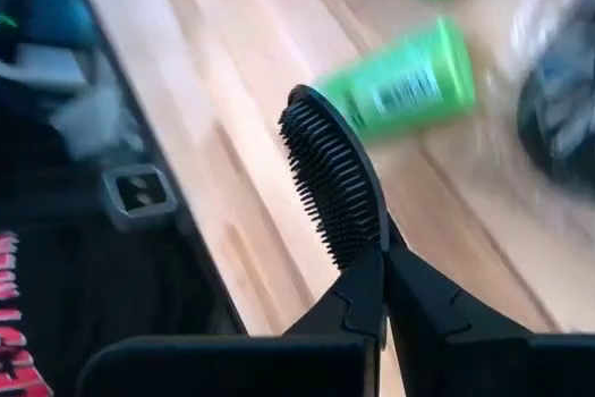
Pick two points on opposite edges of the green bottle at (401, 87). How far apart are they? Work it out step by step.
Actual span ≈ 3.9 cm
Endpoints: (383, 50), (421, 125)
Span in the image = √((421 − 383)² + (125 − 50)²) = 84 px
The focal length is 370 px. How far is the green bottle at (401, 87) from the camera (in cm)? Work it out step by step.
Distance = focal length × actual span ÷ span in the image = 370 × 3.9 ÷ 84 = 17.2 cm
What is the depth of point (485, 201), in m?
0.171
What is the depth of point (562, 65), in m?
0.138
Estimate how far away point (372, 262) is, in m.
0.089
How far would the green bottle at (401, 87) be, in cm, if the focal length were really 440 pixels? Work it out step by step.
Distance = focal length × actual span ÷ span in the image = 440 × 3.9 ÷ 84 = 20.4 cm
